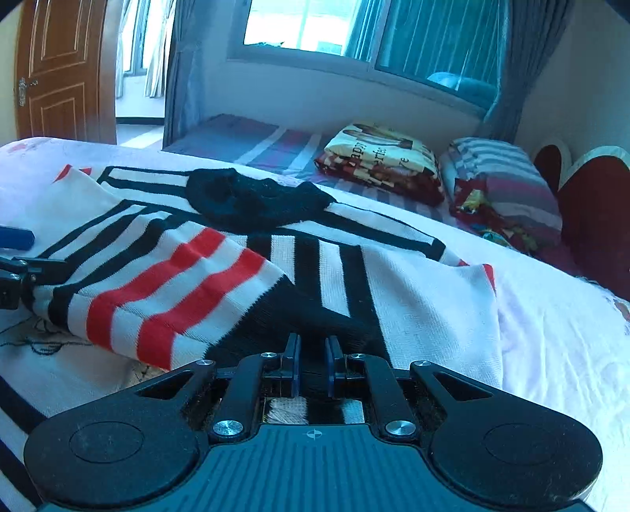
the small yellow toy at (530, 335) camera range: No small yellow toy visible
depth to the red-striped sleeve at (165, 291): 168 mm
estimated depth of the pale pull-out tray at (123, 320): Can't see any pale pull-out tray
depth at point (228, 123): 1394 mm
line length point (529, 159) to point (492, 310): 1425 mm
